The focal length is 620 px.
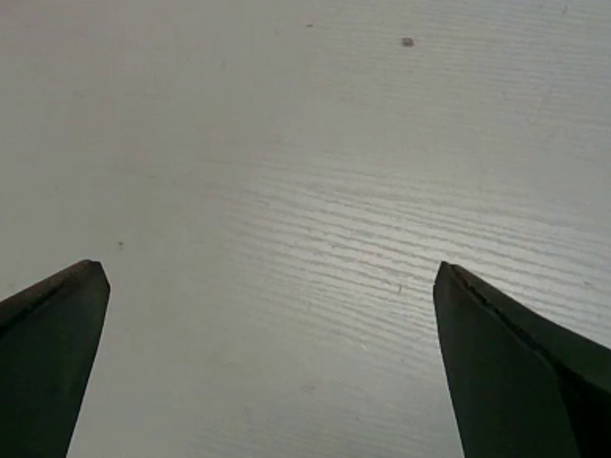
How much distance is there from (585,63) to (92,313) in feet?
0.845

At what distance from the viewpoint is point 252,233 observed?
0.316m

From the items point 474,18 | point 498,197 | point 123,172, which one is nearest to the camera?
point 498,197

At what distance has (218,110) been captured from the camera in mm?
338

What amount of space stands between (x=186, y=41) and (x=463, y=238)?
7.65 inches

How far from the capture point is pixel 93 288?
0.145 meters

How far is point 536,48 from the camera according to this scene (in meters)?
0.302

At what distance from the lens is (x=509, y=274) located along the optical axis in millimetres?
280

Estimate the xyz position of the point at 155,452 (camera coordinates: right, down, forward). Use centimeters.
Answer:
(-7.3, 10.9, 30.2)

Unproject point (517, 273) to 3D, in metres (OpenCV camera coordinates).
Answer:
(0.095, 0.020, 0.279)

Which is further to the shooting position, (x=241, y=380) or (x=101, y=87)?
(x=101, y=87)

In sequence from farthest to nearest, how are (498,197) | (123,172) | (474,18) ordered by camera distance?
(123,172)
(474,18)
(498,197)

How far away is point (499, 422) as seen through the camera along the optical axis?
0.350 feet

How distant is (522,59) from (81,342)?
0.830 ft

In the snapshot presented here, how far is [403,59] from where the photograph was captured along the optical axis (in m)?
0.318

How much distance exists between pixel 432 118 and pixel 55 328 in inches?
9.02

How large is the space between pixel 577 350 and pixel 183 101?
289 mm

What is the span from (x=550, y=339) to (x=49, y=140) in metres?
0.334

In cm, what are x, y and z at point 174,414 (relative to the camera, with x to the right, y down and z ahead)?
(-6.5, 9.1, 30.4)

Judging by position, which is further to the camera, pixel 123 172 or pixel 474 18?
pixel 123 172

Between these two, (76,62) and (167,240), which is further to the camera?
(76,62)

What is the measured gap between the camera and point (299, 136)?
32.3cm

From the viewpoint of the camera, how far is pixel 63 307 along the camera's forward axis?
0.124m
